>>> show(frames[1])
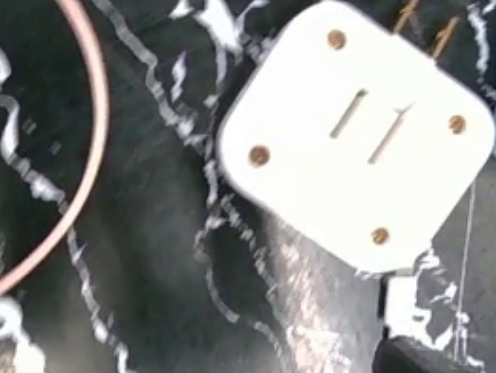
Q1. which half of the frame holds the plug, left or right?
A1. right

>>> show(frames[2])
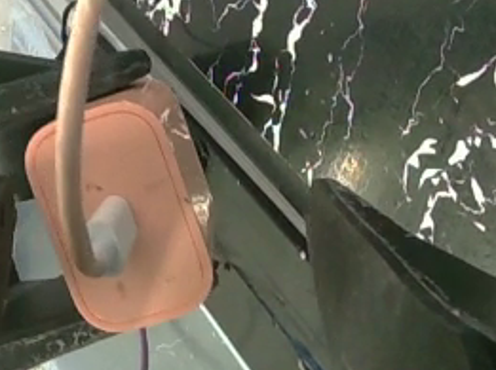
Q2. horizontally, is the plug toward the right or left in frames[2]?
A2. left

